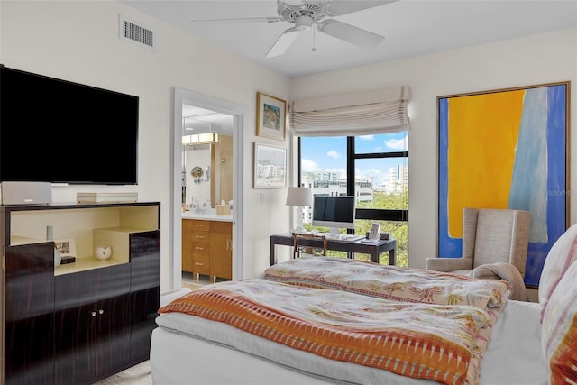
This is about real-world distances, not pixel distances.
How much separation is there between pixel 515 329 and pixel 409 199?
2.63m

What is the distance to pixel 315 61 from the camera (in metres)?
4.31

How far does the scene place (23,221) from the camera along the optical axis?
2.35 meters

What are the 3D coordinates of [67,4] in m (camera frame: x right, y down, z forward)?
(-1.49, -1.27, 2.62)

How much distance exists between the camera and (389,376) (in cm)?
119

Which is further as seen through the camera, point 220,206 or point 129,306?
point 220,206

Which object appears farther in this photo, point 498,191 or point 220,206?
point 220,206

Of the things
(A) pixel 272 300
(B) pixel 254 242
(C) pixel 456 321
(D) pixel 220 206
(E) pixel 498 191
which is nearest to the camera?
(C) pixel 456 321

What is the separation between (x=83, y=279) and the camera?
233 centimetres

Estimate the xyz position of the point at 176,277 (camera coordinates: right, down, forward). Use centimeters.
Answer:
(-98, 74, 340)

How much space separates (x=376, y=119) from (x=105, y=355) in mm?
3389

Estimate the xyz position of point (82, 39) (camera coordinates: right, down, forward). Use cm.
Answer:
(-144, -107, 271)

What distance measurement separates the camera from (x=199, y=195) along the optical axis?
6.20 metres

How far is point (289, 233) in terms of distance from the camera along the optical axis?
14.9 ft

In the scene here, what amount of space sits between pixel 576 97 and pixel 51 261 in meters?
4.21

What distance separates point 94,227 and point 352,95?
121 inches

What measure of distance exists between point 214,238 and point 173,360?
11.2 feet

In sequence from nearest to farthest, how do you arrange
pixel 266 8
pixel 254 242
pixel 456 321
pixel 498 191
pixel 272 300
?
pixel 456 321
pixel 272 300
pixel 266 8
pixel 498 191
pixel 254 242

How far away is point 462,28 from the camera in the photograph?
3.39 metres

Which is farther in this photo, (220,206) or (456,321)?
(220,206)

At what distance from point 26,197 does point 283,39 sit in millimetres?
1861

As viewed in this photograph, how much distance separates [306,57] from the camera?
4.16m

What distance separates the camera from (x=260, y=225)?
450cm
